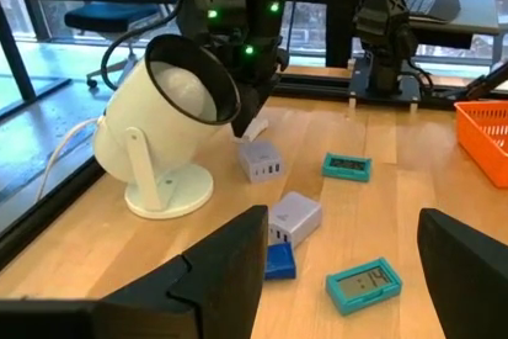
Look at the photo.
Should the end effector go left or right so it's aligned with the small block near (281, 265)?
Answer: Looks like left.
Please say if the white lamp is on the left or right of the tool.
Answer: My answer: left.
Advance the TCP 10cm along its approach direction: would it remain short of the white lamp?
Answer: yep
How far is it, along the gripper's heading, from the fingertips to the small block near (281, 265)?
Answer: Estimated 22.0cm.
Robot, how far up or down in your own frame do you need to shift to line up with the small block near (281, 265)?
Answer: Shift 17.1cm down to line up.
